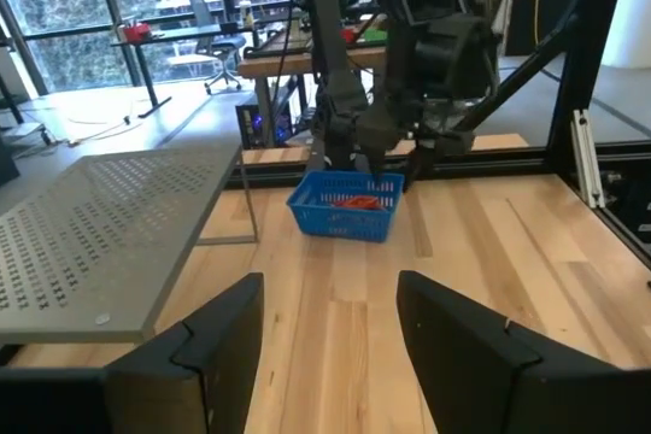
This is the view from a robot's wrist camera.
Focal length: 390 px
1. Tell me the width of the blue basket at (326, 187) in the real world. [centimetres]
~16.2cm
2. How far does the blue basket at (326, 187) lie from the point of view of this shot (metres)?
~0.641m
